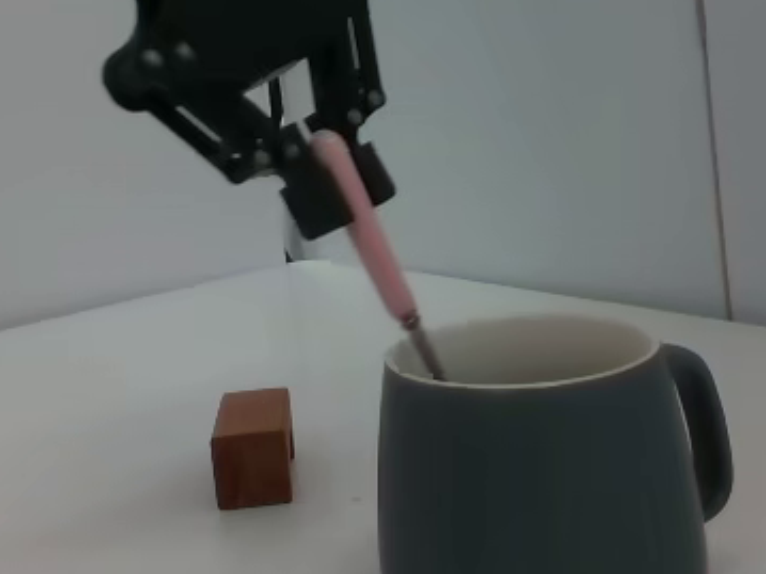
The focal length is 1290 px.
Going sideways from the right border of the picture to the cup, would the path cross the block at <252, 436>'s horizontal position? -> no
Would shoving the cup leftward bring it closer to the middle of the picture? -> yes
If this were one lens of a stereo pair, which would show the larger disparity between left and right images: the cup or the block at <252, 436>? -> the cup
